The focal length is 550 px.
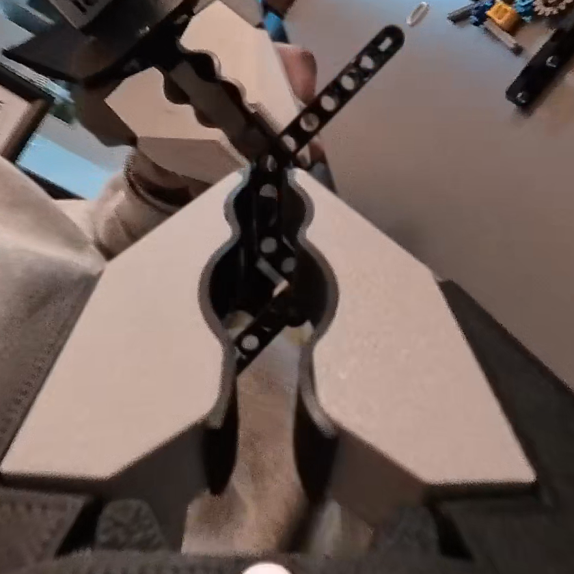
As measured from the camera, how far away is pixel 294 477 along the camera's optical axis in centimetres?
22.1

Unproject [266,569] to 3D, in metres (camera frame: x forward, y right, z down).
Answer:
(0.056, -0.002, 0.027)

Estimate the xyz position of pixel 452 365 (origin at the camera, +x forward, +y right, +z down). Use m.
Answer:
(0.081, 0.023, 0.011)

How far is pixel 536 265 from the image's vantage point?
0.17 m

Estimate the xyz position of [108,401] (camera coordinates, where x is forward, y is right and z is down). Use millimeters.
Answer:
(74, -24, 15)

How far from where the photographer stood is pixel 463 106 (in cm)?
24.8

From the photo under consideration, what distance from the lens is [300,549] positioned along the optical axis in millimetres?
208

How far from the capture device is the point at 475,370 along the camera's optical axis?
0.263 ft

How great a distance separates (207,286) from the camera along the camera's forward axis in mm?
93

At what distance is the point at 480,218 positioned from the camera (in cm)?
20.6

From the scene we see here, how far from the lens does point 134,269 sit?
9.5 cm

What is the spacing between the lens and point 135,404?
0.244ft
